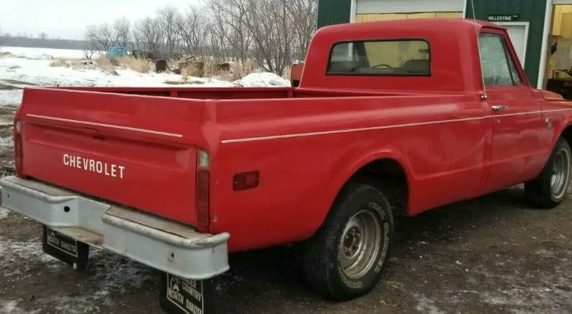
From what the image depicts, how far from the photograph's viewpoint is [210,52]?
112 feet

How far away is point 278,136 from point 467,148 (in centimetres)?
203

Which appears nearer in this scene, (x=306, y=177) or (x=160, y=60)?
(x=306, y=177)

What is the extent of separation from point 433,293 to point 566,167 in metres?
3.33

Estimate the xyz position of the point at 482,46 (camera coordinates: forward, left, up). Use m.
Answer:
(4.68, -1.67, 0.94)

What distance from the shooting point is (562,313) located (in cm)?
344

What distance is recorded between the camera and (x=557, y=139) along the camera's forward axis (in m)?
5.75

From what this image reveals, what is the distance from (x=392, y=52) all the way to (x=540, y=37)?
8.84 meters

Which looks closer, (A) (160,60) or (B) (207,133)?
(B) (207,133)

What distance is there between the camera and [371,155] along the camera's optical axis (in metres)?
3.38

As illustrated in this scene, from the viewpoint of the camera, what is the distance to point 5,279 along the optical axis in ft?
12.2

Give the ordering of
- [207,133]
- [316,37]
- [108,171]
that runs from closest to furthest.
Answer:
[207,133] < [108,171] < [316,37]

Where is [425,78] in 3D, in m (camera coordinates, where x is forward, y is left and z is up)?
(4.63, -1.17, 0.66)

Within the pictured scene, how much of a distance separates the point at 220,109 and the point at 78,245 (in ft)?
5.20

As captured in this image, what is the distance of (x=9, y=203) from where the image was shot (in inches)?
138

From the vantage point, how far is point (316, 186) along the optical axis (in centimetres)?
304

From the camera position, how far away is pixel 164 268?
8.54 feet

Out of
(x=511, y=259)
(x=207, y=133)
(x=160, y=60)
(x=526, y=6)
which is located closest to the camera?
(x=207, y=133)

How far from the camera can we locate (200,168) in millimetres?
2604

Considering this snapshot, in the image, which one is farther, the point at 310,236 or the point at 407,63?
the point at 407,63

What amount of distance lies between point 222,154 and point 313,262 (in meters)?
1.06

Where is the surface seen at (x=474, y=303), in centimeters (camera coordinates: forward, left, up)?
(355, -121, -94)

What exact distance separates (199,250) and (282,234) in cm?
58
